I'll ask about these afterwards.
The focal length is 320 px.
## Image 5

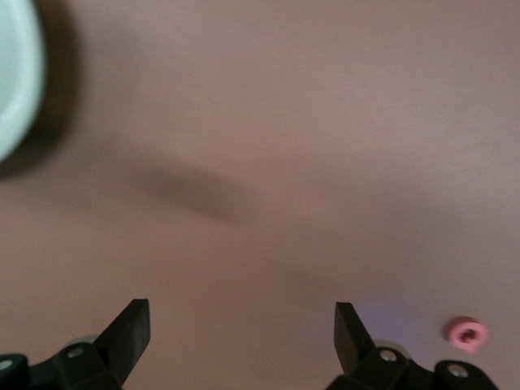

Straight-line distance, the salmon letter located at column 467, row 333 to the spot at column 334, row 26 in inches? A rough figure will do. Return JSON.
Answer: {"value_in": 12}
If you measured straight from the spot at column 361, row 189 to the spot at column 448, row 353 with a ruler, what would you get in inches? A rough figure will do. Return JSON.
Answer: {"value_in": 8}
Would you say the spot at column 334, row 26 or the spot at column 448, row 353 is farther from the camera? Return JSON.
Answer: {"value": "spot at column 448, row 353"}
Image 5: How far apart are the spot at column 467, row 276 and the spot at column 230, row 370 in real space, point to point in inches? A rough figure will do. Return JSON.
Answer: {"value_in": 10}
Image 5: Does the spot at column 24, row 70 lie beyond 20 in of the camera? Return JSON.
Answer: {"value": false}
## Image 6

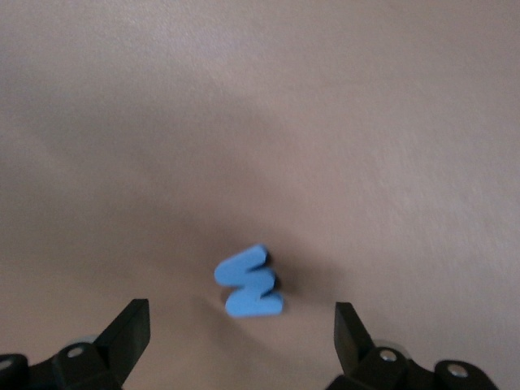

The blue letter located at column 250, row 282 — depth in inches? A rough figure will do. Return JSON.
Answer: {"value_in": 7}
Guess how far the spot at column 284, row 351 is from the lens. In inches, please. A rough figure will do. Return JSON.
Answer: {"value_in": 7}
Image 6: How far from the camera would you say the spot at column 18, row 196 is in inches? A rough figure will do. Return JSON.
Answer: {"value_in": 7}
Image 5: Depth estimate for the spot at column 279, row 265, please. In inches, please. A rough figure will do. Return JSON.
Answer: {"value_in": 11}
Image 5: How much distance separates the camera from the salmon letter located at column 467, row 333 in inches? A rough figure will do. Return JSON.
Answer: {"value_in": 12}
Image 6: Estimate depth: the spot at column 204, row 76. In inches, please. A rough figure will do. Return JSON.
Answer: {"value_in": 7}
